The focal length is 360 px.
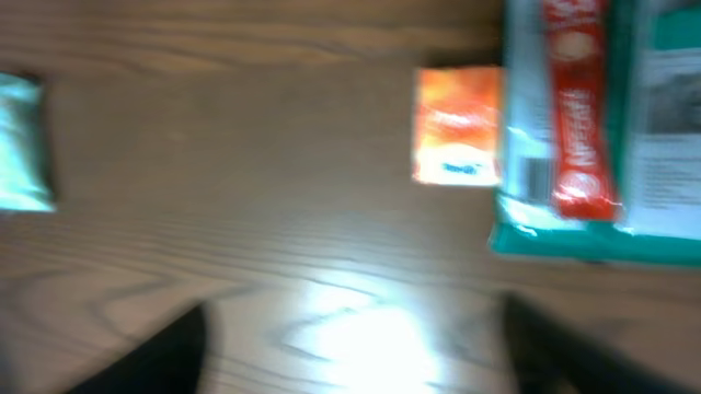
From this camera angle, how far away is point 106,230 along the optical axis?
0.33m

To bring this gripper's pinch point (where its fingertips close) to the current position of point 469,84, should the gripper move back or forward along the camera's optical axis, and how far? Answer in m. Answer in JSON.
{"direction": "forward", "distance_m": 0.123}

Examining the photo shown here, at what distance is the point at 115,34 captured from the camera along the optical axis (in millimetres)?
308

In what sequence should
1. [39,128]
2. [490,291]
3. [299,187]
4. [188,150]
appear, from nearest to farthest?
[490,291] → [299,187] → [188,150] → [39,128]

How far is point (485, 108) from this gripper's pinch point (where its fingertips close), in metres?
0.17

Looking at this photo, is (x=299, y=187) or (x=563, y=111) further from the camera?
(x=299, y=187)

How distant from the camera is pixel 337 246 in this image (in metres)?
0.28

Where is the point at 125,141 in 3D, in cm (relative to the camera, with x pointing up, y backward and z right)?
(4.8, -31.6, -19.8)

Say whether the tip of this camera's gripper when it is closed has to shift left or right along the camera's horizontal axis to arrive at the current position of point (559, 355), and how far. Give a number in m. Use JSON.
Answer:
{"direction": "right", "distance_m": 0.040}

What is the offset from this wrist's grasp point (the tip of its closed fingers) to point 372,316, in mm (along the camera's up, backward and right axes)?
(-60, -182, 20)

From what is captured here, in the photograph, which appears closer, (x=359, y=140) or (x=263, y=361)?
(x=359, y=140)

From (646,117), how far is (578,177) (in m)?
0.05

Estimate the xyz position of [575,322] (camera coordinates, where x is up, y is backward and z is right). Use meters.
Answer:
(-0.088, -0.243, 0.158)

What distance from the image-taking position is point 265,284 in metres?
0.30

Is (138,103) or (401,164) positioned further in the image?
(138,103)

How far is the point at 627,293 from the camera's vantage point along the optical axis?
0.768 ft

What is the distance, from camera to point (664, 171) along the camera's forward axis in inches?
8.10

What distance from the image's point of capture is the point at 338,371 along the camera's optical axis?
28.8 centimetres

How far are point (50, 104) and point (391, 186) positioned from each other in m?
0.33

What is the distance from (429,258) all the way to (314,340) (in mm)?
117

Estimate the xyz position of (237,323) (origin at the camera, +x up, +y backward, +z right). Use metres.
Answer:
(-0.111, -0.306, -0.095)

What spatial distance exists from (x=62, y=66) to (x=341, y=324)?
34.2cm

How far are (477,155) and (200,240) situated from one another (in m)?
0.23

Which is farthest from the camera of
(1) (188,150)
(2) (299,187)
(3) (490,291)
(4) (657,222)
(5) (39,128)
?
(5) (39,128)

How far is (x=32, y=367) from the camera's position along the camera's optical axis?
369mm

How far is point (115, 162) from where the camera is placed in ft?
1.05

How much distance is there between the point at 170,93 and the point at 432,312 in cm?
27.8
